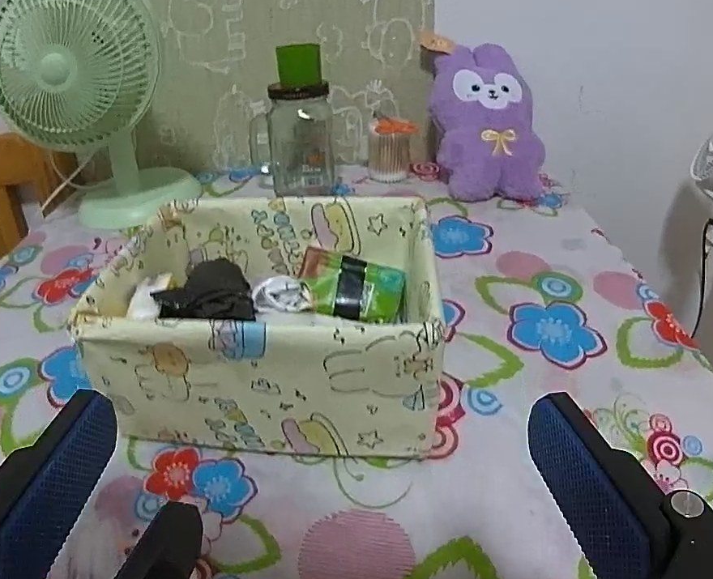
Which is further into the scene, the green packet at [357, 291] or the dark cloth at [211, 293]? The green packet.
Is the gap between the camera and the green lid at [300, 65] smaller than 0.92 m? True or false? True.
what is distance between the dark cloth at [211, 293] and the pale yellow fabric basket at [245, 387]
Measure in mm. 69 mm.
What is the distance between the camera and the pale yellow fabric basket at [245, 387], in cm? 24.6 cm.
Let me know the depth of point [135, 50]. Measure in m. 0.428 m.
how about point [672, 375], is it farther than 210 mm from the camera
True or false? True.
